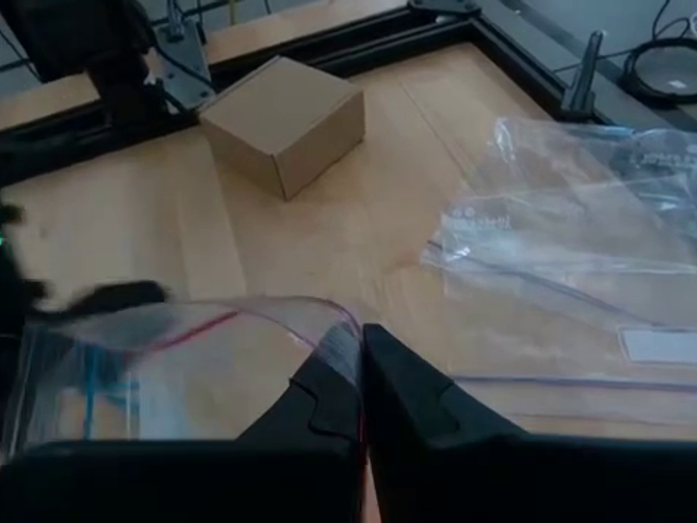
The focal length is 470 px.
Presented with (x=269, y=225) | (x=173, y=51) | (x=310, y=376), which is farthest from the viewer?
(x=173, y=51)

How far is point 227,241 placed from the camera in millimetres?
383

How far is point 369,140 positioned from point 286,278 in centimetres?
16.7

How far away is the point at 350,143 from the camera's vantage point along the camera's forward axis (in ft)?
1.402

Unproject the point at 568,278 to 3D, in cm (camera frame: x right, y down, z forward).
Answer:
(14.8, 1.1, 33.3)

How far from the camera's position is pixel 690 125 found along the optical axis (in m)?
1.467

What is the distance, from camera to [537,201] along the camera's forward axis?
0.374 m

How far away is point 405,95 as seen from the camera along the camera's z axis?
480 millimetres

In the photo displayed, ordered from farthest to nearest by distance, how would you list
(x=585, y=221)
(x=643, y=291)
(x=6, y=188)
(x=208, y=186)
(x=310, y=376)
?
(x=6, y=188), (x=208, y=186), (x=585, y=221), (x=643, y=291), (x=310, y=376)

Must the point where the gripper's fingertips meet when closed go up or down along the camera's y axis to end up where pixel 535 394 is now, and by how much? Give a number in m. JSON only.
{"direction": "down", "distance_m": 0.060}

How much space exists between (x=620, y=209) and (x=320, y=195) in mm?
226

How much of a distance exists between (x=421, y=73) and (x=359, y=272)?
0.260m

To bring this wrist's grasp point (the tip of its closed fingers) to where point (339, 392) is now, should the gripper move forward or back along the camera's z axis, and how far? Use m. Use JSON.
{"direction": "back", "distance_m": 0.039}

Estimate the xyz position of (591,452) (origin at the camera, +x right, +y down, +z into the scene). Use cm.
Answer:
(1.8, 1.4, 3.6)

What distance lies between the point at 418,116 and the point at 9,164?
1.343ft

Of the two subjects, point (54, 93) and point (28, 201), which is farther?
point (54, 93)

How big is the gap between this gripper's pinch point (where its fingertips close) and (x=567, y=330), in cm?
24.6

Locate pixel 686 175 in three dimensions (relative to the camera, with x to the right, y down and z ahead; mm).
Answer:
(236, -61, 350)

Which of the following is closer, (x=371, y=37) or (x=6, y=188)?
(x=6, y=188)

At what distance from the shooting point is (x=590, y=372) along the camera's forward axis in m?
0.295

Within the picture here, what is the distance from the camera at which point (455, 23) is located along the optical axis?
0.518 metres

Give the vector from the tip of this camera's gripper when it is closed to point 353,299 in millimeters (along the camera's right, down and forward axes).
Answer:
(2, 9, 230)

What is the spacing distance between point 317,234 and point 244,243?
60 millimetres

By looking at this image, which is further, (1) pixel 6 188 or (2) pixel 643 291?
(1) pixel 6 188

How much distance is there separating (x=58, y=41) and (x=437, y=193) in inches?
13.33

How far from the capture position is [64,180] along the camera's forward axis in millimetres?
451

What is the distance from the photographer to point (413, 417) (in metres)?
0.064
